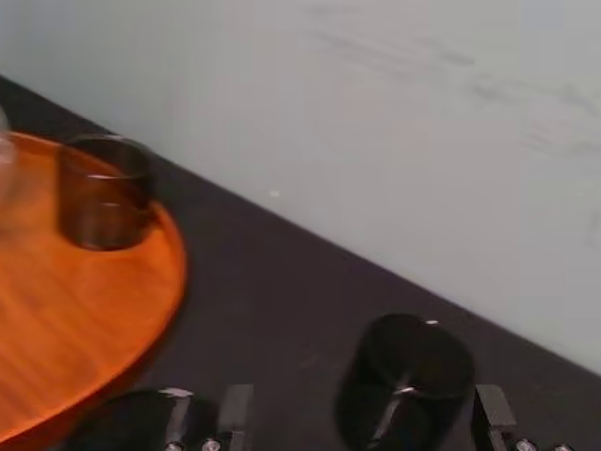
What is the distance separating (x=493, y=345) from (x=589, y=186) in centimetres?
14.4

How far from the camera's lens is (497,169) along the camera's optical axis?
16.75 inches

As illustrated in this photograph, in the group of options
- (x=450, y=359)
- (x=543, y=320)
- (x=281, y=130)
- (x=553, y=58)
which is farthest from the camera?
(x=281, y=130)

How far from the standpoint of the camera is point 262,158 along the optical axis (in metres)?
0.525

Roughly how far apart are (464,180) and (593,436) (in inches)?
8.39

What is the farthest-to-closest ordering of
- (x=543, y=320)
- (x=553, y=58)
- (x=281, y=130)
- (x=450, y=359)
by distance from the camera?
1. (x=281, y=130)
2. (x=543, y=320)
3. (x=553, y=58)
4. (x=450, y=359)

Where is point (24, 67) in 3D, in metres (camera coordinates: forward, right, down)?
(0.631, -0.305, -0.175)

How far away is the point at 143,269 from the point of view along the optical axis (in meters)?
0.392

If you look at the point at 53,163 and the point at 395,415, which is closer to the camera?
the point at 395,415

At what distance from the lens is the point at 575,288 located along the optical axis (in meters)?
0.428

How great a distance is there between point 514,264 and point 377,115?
0.560 ft

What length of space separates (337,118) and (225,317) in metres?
0.203

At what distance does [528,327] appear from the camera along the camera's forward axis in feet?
1.500

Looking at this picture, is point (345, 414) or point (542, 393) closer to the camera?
point (345, 414)

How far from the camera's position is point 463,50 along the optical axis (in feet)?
1.340

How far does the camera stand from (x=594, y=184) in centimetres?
39.5

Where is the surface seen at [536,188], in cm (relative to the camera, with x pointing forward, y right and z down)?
(41.7, 18.6, -2.9)

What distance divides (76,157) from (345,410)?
25.7cm

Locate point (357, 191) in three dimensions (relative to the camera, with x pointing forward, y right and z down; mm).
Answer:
(489, 52, -30)

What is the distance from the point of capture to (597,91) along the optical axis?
0.375 meters

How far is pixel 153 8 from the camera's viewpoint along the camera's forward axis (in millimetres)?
526

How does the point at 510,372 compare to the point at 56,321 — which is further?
the point at 510,372

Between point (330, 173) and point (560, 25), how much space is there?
0.723 feet
